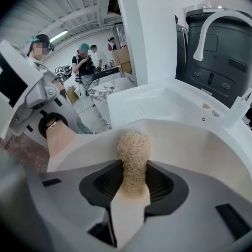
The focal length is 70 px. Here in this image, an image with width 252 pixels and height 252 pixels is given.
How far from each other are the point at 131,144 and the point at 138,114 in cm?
23.2

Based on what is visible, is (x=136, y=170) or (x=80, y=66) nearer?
(x=136, y=170)

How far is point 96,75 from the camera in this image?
3.889 feet

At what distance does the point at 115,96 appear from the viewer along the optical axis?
1.278 ft

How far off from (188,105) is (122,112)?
310 millimetres

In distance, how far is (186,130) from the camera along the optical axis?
96 millimetres

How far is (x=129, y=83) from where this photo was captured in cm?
67.3

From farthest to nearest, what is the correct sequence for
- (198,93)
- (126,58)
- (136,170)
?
(126,58) → (198,93) → (136,170)

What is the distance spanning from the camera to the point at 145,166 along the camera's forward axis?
0.282ft

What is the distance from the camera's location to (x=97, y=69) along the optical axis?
4.183 ft

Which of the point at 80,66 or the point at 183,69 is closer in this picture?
the point at 183,69

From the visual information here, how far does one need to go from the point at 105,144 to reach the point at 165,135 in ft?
0.308

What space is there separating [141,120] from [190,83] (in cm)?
68.2

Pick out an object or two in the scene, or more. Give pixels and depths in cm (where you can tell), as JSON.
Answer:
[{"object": "sink basin", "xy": [151, 108], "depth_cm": 33.5}, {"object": "pan", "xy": [201, 143]}, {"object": "handle", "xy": [60, 139]}]

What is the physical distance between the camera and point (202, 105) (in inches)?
8.66

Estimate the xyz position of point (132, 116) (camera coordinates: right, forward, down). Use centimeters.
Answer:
(2.4, 29.5, -3.9)

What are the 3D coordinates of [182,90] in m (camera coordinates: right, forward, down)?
(0.303, 0.309, -0.196)

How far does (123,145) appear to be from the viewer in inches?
3.90
